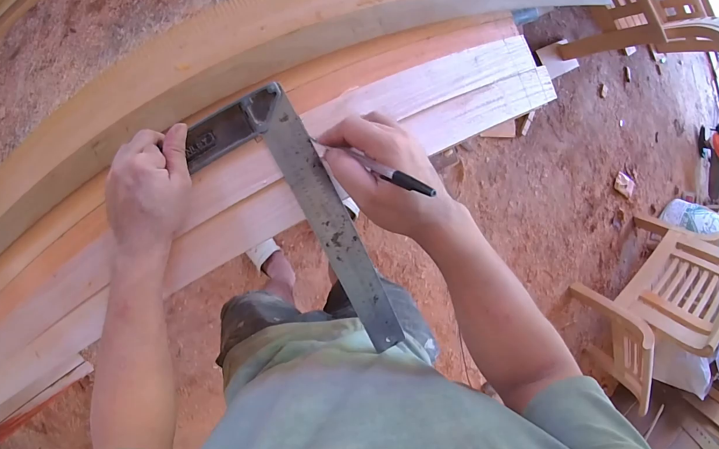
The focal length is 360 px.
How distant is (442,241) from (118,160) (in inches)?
12.49

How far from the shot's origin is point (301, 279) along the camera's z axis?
132.0 cm

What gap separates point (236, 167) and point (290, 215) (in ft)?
0.263

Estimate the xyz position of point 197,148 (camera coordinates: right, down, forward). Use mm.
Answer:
(-164, -83, 339)

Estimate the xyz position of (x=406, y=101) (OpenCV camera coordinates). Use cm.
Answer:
(5.6, -14.1, 39.1)

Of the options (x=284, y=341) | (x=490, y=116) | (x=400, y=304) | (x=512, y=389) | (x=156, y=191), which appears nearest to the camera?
(x=156, y=191)

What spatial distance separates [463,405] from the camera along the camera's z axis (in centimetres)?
29.1

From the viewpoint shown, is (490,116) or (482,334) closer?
(482,334)

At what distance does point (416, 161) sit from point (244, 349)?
387mm

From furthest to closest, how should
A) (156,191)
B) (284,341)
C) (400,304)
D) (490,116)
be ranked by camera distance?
(400,304), (284,341), (490,116), (156,191)

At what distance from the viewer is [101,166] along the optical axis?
1.147ft

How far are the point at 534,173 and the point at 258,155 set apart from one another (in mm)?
1438

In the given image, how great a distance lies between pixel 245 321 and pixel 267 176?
34.1 centimetres

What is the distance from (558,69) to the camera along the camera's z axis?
134.8cm

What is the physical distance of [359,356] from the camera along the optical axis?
417 mm

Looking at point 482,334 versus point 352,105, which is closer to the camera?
point 482,334

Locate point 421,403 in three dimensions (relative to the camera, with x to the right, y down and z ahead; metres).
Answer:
(0.062, 0.165, 0.303)

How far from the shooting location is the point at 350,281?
1.346 feet

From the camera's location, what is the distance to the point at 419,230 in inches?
12.56

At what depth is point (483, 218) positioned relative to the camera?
146.1cm

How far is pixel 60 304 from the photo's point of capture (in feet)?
1.054

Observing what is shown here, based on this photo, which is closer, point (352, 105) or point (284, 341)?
point (352, 105)

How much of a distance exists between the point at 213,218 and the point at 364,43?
28.0cm
